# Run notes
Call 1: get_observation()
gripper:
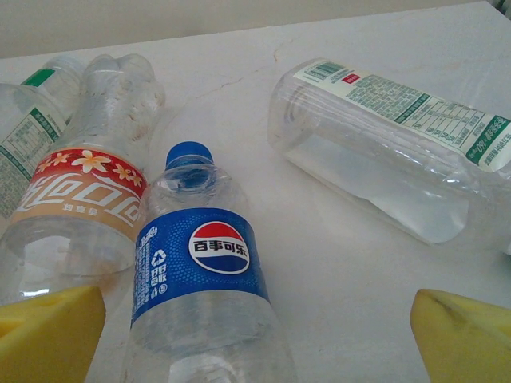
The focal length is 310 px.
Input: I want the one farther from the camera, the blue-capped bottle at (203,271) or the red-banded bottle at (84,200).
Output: red-banded bottle
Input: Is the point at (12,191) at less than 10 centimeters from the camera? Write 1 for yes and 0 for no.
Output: 0
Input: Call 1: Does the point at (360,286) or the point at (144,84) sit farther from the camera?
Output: point at (144,84)
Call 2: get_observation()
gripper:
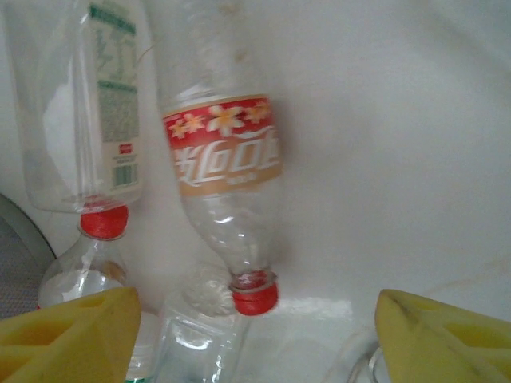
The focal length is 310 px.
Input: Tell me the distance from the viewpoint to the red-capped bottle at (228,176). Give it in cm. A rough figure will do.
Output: 16
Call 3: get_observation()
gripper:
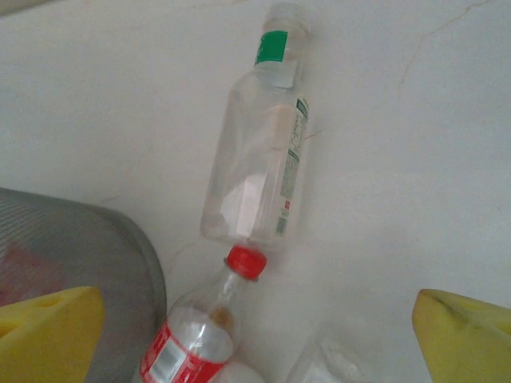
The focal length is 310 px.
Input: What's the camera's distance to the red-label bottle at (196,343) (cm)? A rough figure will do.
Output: 23
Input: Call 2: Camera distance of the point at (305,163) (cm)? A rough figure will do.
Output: 20
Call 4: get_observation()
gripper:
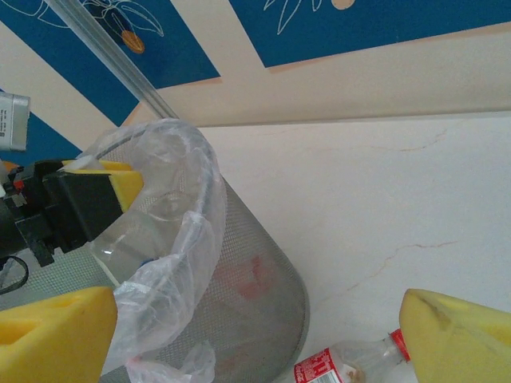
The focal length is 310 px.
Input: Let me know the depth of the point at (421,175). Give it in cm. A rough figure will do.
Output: 47
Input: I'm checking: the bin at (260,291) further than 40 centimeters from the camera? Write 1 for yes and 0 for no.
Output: 0
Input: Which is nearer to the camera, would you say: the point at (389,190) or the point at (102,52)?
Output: point at (389,190)
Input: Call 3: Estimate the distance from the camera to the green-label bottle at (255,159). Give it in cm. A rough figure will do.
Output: 23
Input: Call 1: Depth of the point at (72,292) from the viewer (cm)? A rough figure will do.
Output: 8
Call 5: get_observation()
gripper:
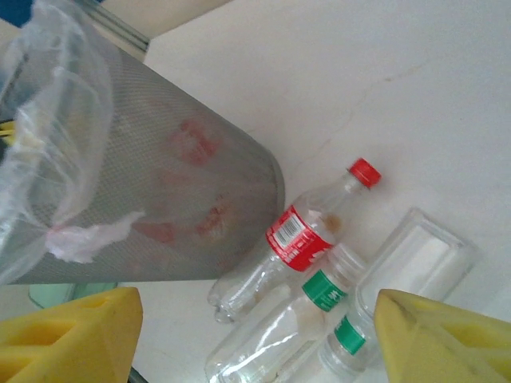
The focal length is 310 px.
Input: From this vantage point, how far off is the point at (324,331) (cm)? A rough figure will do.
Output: 31
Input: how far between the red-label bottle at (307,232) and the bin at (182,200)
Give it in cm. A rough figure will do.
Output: 12
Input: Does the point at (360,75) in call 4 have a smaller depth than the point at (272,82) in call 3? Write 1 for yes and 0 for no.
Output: 0
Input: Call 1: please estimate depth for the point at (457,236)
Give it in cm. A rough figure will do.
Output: 16
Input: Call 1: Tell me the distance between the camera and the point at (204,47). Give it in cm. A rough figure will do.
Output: 36
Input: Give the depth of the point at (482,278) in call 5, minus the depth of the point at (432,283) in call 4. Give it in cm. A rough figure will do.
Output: -12
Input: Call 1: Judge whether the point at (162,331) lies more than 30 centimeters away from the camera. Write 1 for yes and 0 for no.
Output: 0
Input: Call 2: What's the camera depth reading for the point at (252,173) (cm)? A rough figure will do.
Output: 16
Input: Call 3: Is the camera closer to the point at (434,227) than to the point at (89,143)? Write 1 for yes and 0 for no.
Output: 1
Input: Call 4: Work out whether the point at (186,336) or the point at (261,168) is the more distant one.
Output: point at (261,168)
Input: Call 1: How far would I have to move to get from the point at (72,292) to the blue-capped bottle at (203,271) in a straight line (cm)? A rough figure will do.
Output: 4
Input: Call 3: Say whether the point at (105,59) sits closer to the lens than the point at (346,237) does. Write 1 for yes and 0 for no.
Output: 0
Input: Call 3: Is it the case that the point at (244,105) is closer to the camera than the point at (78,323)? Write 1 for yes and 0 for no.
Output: 0
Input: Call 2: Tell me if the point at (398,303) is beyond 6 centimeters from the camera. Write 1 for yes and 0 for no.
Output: 1
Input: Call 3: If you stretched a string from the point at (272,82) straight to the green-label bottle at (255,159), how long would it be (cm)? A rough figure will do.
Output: 6
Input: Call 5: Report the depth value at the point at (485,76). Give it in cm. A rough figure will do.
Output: 29
